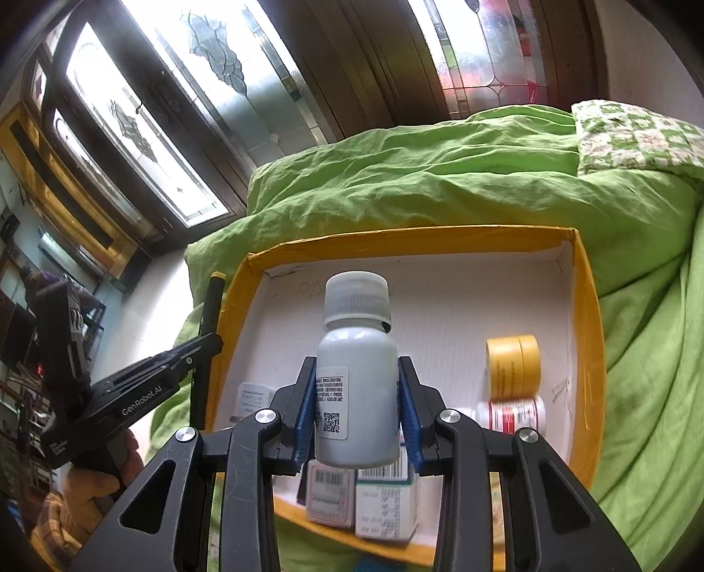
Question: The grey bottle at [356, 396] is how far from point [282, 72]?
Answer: 1007 mm

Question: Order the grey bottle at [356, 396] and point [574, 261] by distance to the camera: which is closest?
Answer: the grey bottle at [356, 396]

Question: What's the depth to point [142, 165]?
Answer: 1091 mm

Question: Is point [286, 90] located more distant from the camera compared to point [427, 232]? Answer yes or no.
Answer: yes

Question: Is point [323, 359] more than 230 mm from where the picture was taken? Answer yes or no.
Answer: no

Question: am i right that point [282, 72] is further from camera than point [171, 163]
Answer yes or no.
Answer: no

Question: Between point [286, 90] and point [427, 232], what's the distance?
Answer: 900 mm

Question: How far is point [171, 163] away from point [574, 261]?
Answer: 1620 mm

